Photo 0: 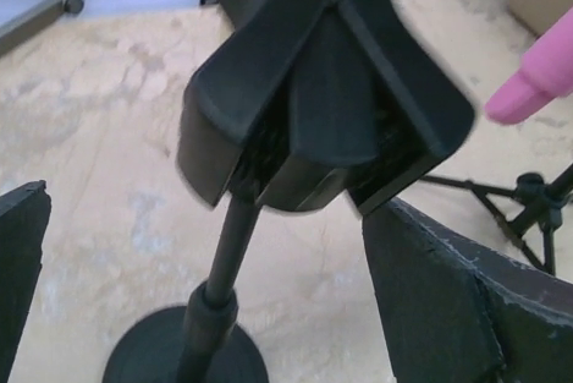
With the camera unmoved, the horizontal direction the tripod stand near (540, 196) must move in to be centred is left.
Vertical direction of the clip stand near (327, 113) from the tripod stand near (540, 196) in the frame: up
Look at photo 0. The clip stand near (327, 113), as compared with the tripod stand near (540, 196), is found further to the left in the image.
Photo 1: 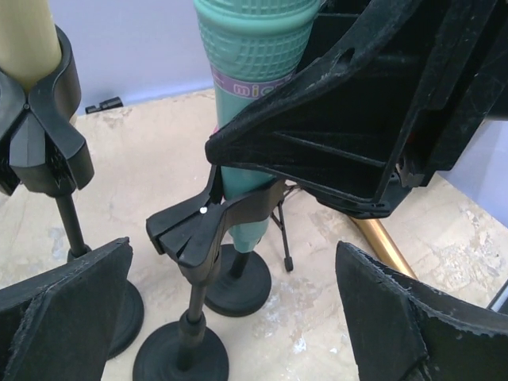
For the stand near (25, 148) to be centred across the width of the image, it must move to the right.
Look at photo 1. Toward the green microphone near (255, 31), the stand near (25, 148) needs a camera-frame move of 11.3 centimetres to the right, 2.9 centimetres up and 5.9 centimetres back.
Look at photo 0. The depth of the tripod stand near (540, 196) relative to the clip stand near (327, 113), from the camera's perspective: farther.
